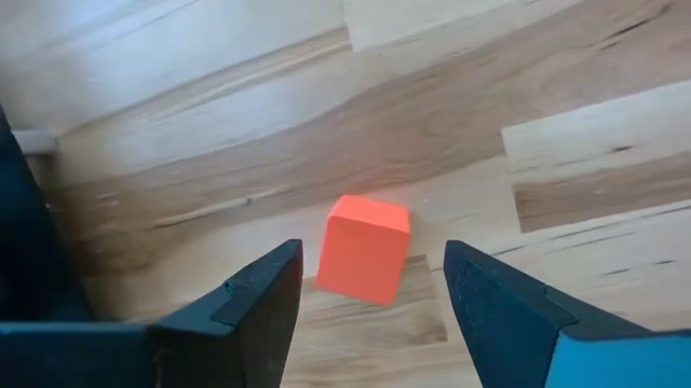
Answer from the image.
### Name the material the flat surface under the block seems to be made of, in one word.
Wood

### For a two-finger grasp, how wide is the small red-orange wooden cube @ (365, 247) in meters? Return JSON.
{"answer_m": 0.029}

### What's the 3D distance the object @ (540, 97) to the small red-orange wooden cube @ (365, 247) in meters? Return JSON.
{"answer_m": 0.087}

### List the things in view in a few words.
Red-orange block, gripper jaws, plank surface

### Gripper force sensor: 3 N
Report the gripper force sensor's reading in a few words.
3 N

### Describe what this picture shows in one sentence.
A red-orange block sits on a wood-plank surface between the two dark jaws of a gripper.

### Say the depth of the small red-orange wooden cube @ (365, 247). (in meters) Return JSON.
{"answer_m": 0.124}

